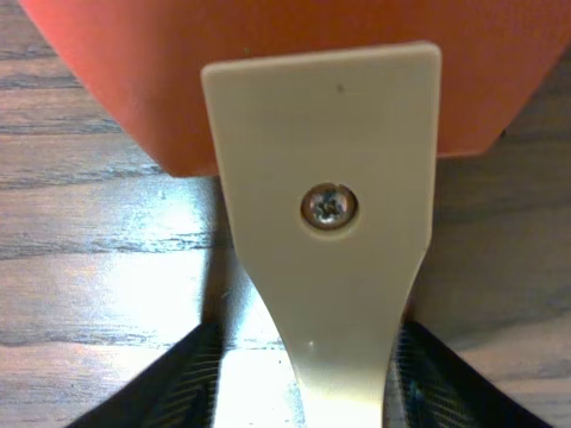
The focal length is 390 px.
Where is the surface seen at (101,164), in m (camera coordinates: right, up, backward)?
(-0.036, 0.010, -0.078)

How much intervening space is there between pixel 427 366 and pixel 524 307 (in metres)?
0.03

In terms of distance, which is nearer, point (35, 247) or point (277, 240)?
point (277, 240)

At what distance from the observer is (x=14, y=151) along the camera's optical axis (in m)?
0.08

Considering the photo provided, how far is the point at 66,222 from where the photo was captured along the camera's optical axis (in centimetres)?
8.5

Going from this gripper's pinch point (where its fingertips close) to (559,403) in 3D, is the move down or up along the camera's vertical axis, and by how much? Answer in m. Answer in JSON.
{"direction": "down", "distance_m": 0.018}

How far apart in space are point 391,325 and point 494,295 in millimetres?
32

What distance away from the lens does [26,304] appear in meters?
0.10

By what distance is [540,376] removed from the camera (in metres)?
0.10

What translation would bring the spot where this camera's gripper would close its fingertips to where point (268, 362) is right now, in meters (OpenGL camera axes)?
(-0.009, -0.004, -0.005)

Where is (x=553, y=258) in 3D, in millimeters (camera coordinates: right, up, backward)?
(60, -10, -82)

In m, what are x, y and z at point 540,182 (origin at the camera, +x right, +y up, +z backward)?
(0.052, 0.006, -0.075)

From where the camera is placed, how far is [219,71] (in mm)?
51

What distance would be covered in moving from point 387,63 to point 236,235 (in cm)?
3.4

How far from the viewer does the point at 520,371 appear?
0.10 metres

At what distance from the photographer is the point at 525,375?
9.8cm

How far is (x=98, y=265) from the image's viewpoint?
0.09 m

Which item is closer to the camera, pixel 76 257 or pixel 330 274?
pixel 330 274

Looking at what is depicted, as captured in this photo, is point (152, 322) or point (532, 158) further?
point (152, 322)

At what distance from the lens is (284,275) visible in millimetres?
67

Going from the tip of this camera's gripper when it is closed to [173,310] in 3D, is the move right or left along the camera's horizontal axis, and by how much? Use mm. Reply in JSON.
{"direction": "left", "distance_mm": 32}

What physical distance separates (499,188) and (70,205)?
0.290ft

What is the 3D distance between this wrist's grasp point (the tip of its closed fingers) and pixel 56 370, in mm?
66

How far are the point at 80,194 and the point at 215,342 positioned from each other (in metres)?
0.04
